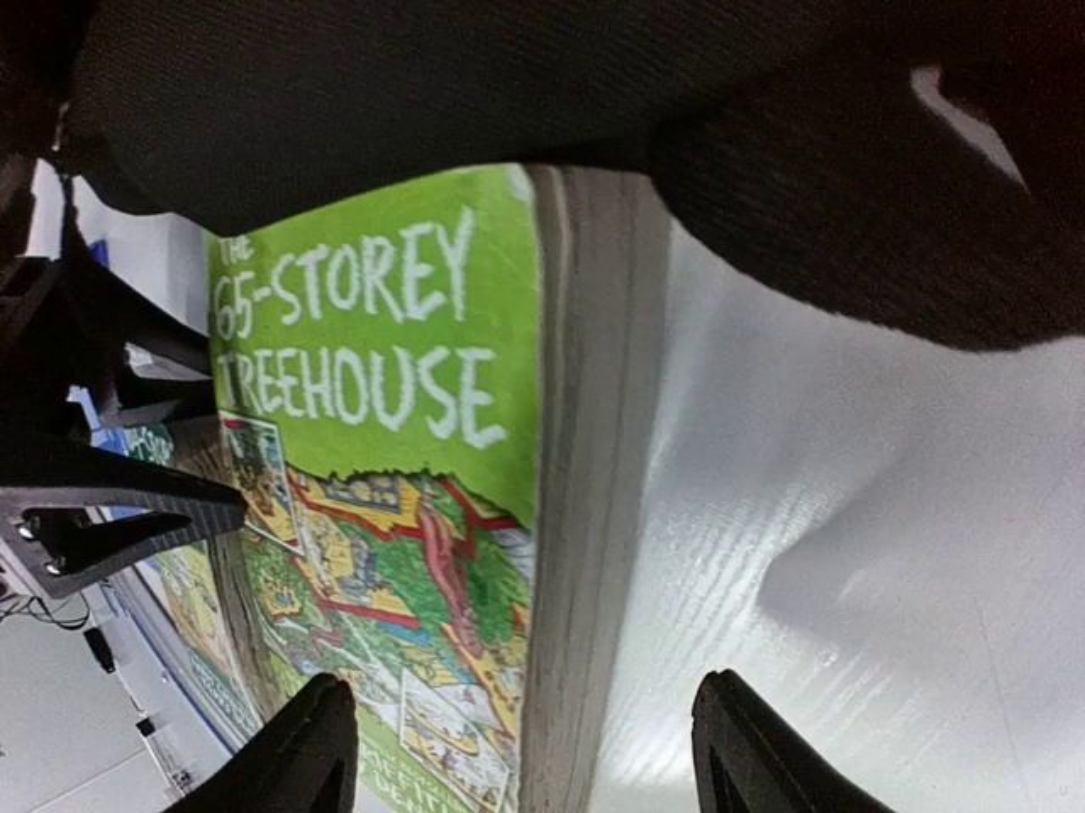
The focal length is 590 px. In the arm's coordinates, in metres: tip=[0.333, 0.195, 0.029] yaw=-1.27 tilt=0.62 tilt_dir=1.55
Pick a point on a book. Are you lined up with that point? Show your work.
Book: pixel (434, 346)
Where the gripper would land, going straight down: (606, 630)
Offset right in the image ≈ -0.027 m
Offset up in the image ≈ 0.059 m
Image right, in the arm's axes = (cos(yaw), sin(yaw)) = (cos(-1.27), sin(-1.27)) = (0.296, -0.955)
Image up, in the arm's axes = (-sin(yaw), cos(yaw)) = (0.955, 0.296)
Move = offset right × image right + offset up × image up = -0.027 × (0.296, -0.955) + 0.059 × (0.955, 0.296) = (0.048, 0.043) m
New position = tip + move = (0.333, 0.195) + (0.048, 0.043) = (0.381, 0.238) m
Distance to move = √(0.048² + 0.043²) = 0.064 m
Lined up (within 0.02 m)? 0.064 ≥ 0.02, so no
